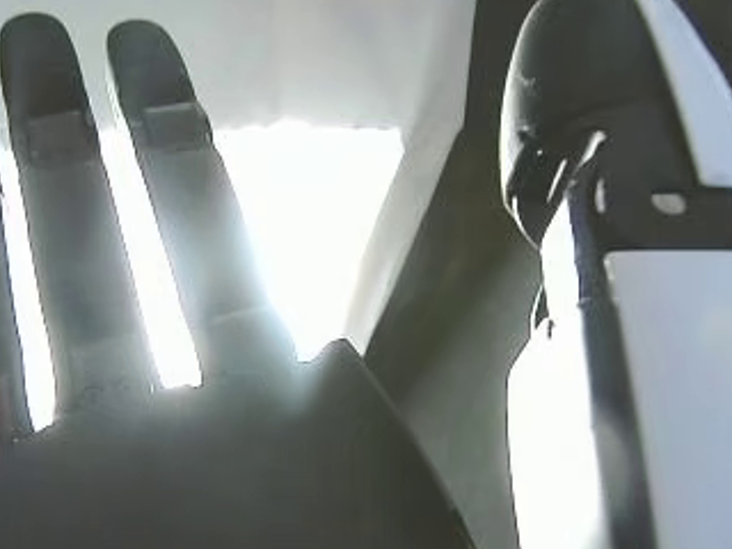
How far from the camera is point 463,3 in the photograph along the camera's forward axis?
0.666m

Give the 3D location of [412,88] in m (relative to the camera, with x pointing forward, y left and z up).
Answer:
(0.654, -0.040, 0.163)

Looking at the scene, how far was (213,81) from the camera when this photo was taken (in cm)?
52.4

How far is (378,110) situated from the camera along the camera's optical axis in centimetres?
63.7

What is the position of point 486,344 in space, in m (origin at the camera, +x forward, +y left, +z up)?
(0.812, -0.128, -0.076)

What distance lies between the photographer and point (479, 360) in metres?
0.814

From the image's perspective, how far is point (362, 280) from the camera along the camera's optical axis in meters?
0.687

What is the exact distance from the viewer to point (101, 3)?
1.497 feet

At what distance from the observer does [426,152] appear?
690 millimetres

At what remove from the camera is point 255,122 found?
55.8 centimetres

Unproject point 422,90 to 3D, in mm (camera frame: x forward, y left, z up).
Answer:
(662, -48, 162)

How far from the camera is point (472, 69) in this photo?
2.290ft
